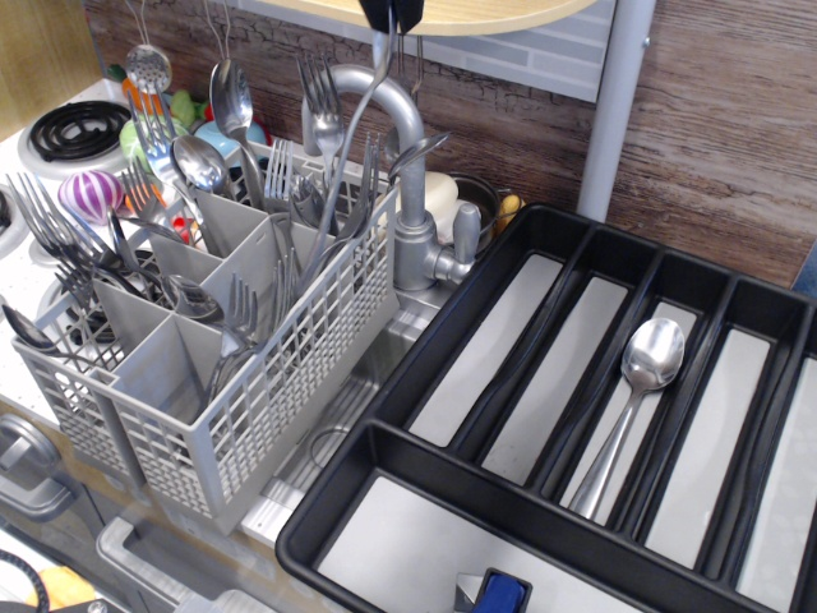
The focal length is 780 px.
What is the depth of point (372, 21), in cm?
38.2
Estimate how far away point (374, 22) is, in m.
0.383
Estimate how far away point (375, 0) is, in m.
0.369
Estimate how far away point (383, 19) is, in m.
0.382
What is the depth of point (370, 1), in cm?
36.9
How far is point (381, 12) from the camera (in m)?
0.377
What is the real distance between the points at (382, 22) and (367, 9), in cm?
1.3
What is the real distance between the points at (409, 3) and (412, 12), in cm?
0.7
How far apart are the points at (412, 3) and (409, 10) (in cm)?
0.5
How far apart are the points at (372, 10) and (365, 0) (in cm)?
0.8
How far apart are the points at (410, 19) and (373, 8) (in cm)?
2.1
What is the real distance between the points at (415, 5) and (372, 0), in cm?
2.2
